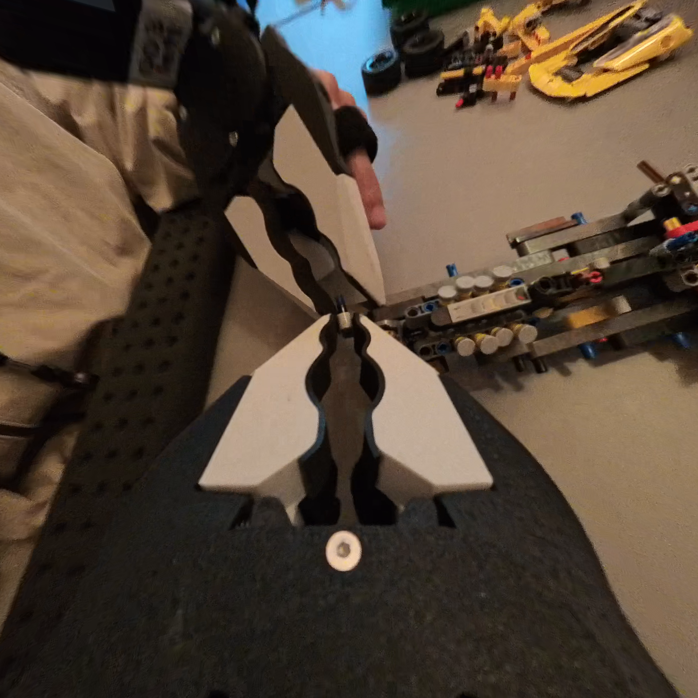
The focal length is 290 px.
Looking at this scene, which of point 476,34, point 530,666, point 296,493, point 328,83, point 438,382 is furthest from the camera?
point 476,34

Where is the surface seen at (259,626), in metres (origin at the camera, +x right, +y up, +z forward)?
(-0.013, -0.039, 0.042)

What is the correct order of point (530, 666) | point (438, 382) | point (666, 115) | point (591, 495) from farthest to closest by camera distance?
1. point (666, 115)
2. point (591, 495)
3. point (438, 382)
4. point (530, 666)

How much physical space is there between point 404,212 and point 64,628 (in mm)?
272

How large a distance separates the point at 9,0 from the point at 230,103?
75 millimetres

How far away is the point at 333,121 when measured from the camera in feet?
0.443

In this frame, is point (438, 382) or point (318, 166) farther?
point (318, 166)

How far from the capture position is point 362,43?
0.405 metres

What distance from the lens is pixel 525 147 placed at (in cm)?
23.8

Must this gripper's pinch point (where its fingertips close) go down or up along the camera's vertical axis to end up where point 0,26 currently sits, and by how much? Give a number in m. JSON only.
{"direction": "up", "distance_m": 0.086}

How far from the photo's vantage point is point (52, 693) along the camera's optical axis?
38mm

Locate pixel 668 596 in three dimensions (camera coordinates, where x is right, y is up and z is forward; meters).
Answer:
(0.125, -0.097, 0.114)

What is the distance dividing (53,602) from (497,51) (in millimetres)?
555

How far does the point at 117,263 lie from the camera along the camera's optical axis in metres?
0.293

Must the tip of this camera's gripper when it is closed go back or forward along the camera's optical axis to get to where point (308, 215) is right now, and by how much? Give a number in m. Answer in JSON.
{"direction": "forward", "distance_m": 0.052}

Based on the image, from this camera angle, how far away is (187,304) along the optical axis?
24.6cm

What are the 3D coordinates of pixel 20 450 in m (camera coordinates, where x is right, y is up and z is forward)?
(-0.279, -0.086, 0.249)

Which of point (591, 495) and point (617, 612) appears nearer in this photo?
point (617, 612)

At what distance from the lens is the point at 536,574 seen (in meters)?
0.047

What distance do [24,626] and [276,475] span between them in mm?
234

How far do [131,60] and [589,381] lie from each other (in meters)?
0.268

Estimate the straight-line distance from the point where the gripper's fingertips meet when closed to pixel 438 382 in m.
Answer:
0.072

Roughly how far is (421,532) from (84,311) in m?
0.335

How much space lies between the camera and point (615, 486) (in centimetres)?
13.3

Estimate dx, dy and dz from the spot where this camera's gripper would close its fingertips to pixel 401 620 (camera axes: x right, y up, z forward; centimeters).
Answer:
(0.8, -5.4, -11.0)

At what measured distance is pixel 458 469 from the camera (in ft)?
0.219

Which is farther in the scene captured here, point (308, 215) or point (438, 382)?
point (308, 215)
